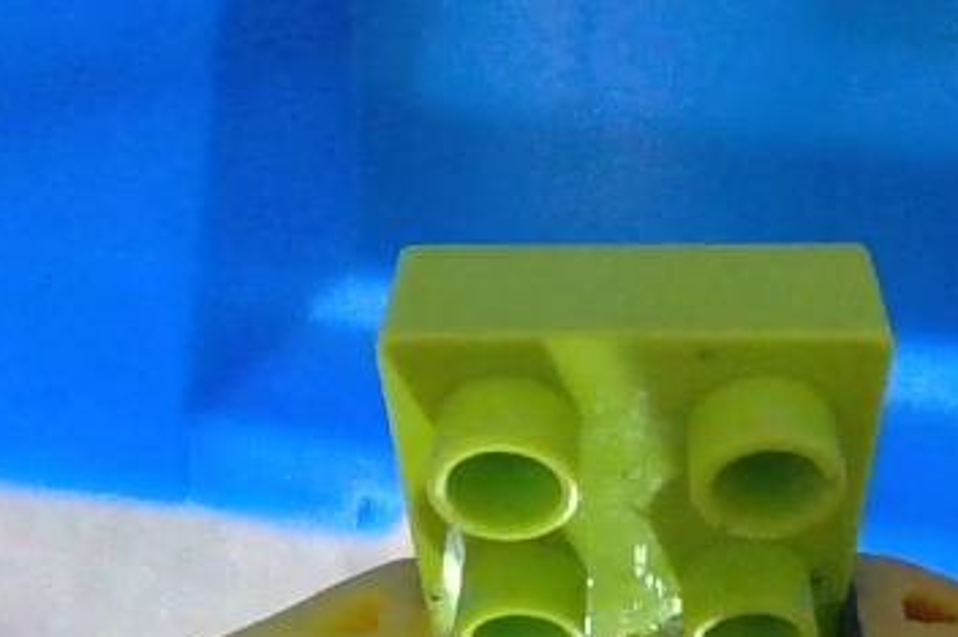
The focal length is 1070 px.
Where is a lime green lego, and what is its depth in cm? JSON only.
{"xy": [635, 423], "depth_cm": 7.1}
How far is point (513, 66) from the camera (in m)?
0.184
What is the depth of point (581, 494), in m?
0.075
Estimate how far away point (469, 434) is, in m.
0.067
